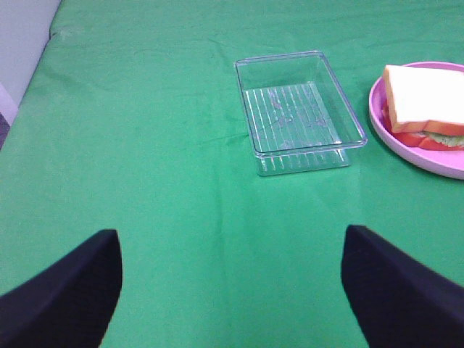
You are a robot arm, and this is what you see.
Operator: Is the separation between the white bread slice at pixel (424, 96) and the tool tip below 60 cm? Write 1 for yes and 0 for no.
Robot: 1
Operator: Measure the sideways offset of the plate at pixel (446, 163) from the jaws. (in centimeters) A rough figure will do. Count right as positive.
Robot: 27
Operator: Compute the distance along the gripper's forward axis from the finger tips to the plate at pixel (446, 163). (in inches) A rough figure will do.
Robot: 12
